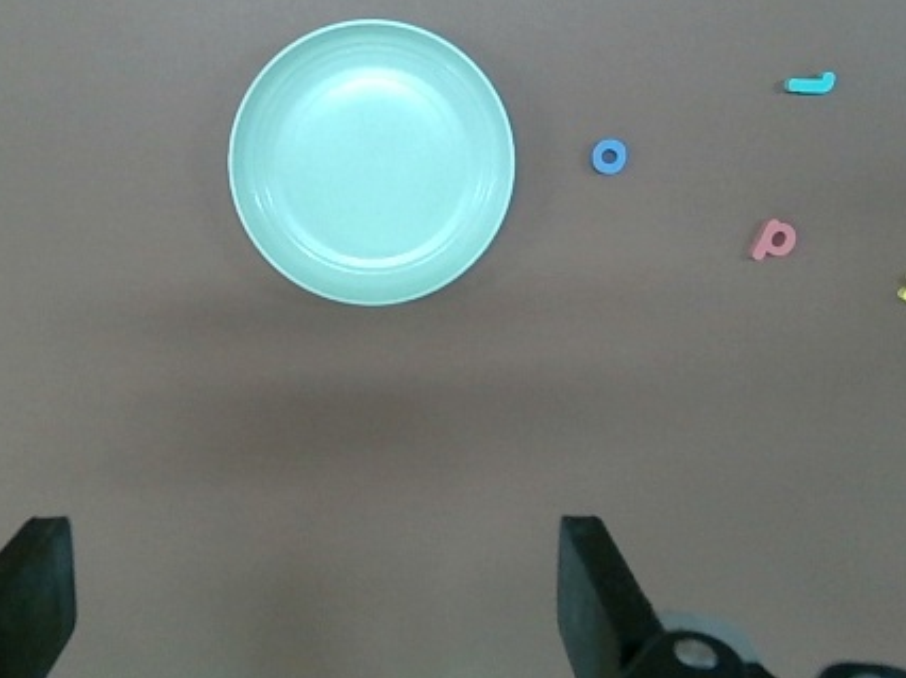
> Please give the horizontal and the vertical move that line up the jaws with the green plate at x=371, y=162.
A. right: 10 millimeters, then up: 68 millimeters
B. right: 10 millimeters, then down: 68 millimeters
A. right: 10 millimeters, then up: 68 millimeters
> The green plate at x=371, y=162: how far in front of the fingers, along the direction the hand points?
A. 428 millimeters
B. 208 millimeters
A. 428 millimeters
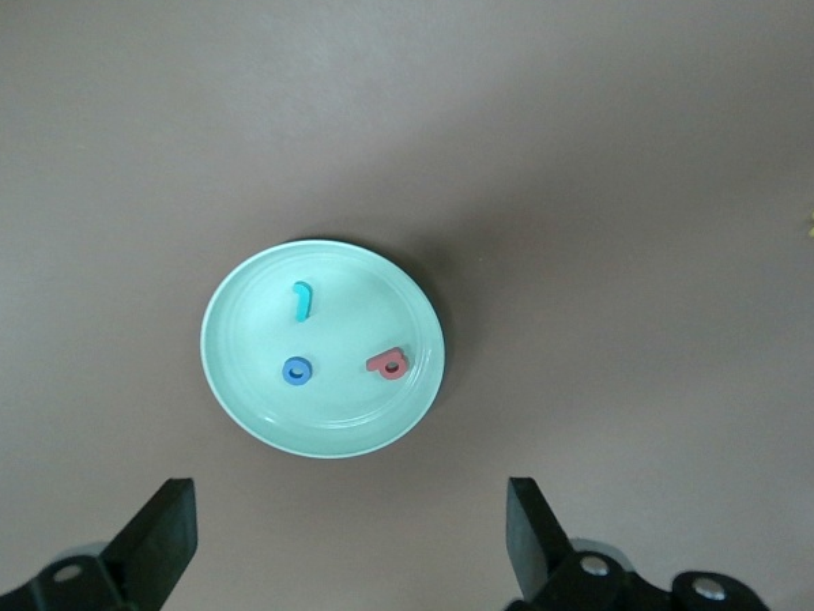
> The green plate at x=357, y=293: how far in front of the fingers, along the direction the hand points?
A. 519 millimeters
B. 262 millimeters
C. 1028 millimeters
B. 262 millimeters
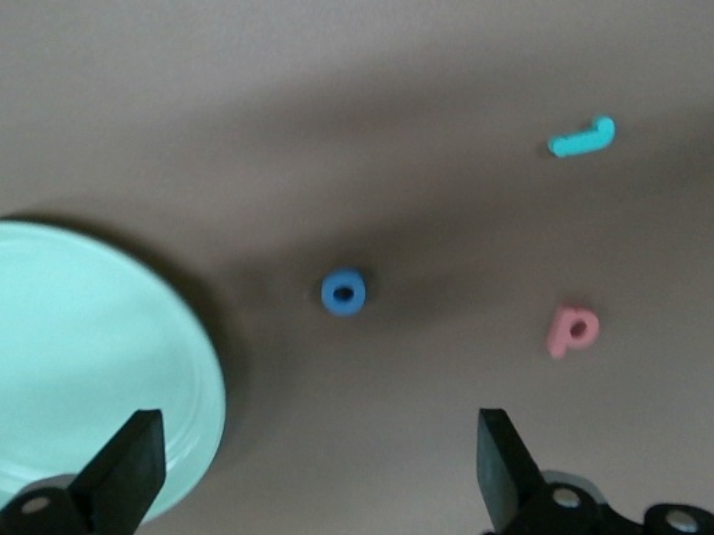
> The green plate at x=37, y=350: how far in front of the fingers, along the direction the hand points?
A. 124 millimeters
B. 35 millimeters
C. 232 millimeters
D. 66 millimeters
A. 124 millimeters
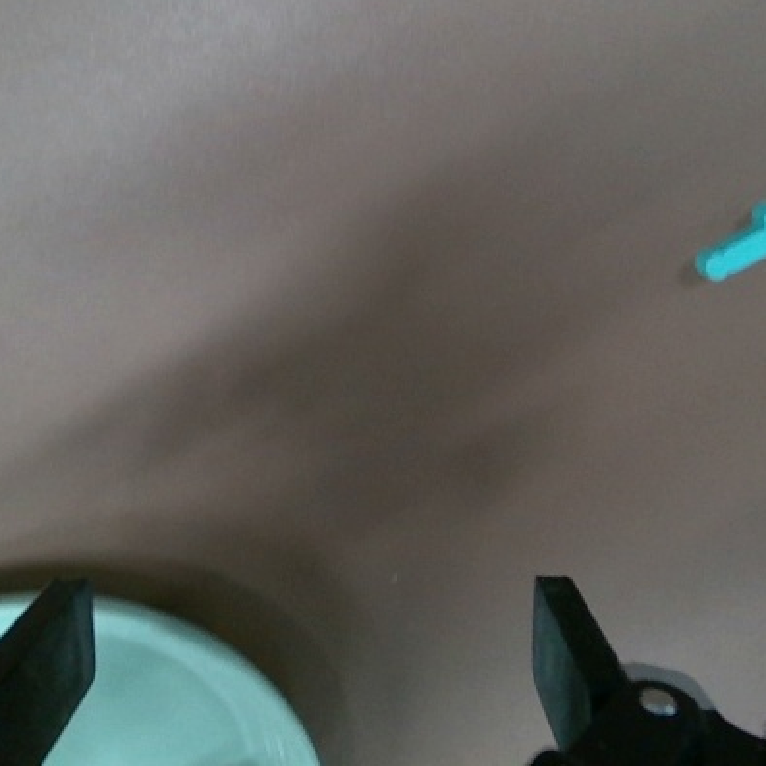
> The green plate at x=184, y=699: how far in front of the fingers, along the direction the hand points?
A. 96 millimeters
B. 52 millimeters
A. 96 millimeters
